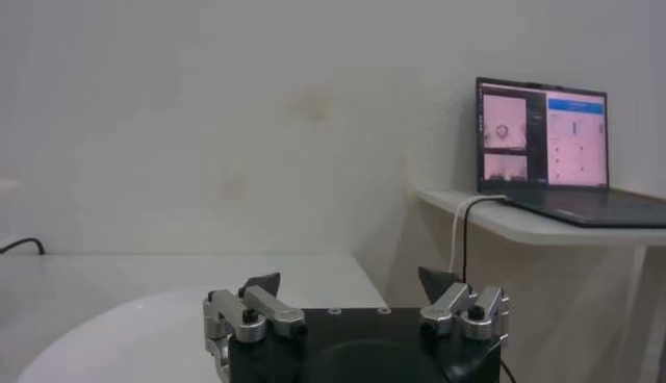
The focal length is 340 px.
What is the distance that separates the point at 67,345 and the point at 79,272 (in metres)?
0.279

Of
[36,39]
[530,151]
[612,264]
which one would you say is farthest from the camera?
[612,264]

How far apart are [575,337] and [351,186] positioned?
76.9 cm

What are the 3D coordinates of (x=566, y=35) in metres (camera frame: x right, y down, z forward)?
(0.558, -0.391, 0.820)

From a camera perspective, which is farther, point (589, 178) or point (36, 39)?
point (589, 178)

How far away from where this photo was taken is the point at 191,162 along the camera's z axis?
2.265 ft

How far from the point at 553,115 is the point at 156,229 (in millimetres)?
920

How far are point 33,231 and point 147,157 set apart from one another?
0.839 feet

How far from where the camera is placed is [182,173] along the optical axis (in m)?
0.689

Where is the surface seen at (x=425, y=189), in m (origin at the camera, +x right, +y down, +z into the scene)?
(0.208, -0.018, 0.801)

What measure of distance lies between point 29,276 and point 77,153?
0.233 metres

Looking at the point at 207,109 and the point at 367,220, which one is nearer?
the point at 207,109

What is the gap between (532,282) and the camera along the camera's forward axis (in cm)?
87.8

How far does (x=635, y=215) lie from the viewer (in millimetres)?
533

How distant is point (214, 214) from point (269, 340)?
61.1 centimetres

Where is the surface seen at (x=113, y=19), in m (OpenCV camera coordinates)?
(-0.416, -0.335, 0.636)

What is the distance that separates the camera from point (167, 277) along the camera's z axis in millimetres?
597

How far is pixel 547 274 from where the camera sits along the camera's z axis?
0.884 m

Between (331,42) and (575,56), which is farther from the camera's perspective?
(575,56)

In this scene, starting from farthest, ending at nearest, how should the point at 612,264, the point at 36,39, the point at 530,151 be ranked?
1. the point at 612,264
2. the point at 530,151
3. the point at 36,39

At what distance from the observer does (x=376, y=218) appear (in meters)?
0.788

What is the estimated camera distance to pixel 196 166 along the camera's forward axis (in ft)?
2.272

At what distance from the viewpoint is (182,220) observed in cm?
70.3
